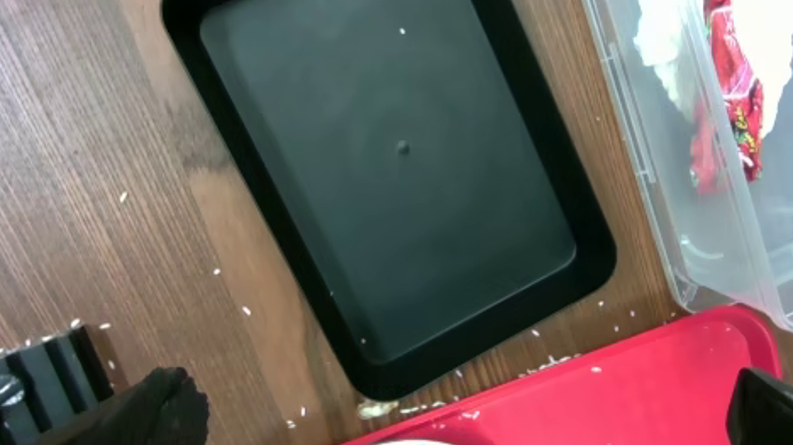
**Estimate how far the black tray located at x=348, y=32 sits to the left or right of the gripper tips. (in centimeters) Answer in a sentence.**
The arm's lateral step to align the jaws with the black tray located at x=348, y=32 is 7.4 centimeters to the left.

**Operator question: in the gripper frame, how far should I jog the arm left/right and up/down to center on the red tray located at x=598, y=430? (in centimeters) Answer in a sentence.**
To center the red tray located at x=598, y=430 on the tool axis, the gripper moves 9.7 centimeters to the right and 25.4 centimeters down.

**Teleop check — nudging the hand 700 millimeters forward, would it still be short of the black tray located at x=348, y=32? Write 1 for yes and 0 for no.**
0

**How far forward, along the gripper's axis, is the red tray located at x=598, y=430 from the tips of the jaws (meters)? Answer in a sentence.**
Ignoring sideways offset, the red tray located at x=598, y=430 is ahead of the fingertips along the gripper's pointing direction by 0.216 meters.

